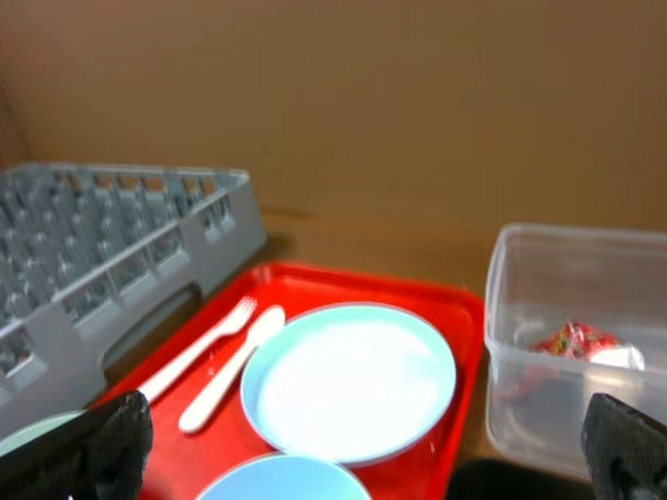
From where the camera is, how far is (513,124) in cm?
54.5

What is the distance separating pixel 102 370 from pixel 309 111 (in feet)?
1.381

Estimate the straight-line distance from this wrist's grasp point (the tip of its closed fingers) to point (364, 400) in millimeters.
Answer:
299

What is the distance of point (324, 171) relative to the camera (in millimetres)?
692

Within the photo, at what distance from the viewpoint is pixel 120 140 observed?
2.742ft

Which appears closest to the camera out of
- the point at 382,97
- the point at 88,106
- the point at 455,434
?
the point at 455,434

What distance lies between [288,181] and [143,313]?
0.327 metres

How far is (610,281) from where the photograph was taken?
39.3 centimetres

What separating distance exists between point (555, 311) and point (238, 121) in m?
0.531

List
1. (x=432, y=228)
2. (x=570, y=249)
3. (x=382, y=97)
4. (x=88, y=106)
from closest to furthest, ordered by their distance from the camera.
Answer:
1. (x=570, y=249)
2. (x=382, y=97)
3. (x=432, y=228)
4. (x=88, y=106)

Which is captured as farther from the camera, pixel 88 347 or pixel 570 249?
pixel 88 347

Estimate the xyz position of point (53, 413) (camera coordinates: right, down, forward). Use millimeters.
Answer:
(-237, 139, 398)

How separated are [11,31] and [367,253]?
2.437ft

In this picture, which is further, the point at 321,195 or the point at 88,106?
the point at 88,106

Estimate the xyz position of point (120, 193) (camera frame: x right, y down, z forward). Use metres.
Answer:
(-0.320, -0.085, 0.702)

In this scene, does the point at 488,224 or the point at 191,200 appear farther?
the point at 191,200

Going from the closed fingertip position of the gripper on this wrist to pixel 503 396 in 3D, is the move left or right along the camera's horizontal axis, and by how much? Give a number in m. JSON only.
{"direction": "right", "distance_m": 0.113}

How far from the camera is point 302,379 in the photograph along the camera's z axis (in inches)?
16.09

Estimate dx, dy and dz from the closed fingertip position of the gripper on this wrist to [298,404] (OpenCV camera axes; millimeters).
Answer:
(-36, 96, 288)

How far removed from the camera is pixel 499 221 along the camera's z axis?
0.612 meters

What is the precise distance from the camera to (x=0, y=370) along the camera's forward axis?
365 mm

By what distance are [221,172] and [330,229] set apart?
176 mm

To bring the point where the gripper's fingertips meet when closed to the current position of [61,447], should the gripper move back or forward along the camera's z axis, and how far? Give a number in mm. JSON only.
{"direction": "back", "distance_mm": 23}

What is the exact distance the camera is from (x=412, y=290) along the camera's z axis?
502mm

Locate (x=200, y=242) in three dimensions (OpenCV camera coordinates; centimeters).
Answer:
(-15.7, -0.9, 55.1)

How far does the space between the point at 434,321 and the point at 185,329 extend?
0.259 m

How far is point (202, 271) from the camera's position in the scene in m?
0.555
